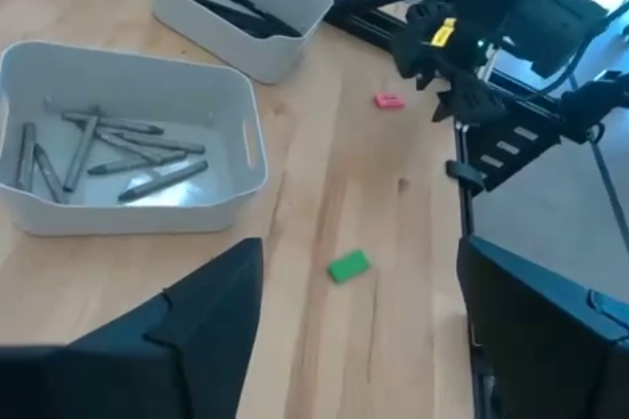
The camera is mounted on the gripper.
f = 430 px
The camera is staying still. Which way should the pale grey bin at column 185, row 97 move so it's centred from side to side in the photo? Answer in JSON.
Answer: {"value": "right"}
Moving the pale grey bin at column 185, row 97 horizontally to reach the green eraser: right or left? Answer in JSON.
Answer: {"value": "right"}
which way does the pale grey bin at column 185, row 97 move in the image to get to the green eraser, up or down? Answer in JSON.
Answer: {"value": "down"}
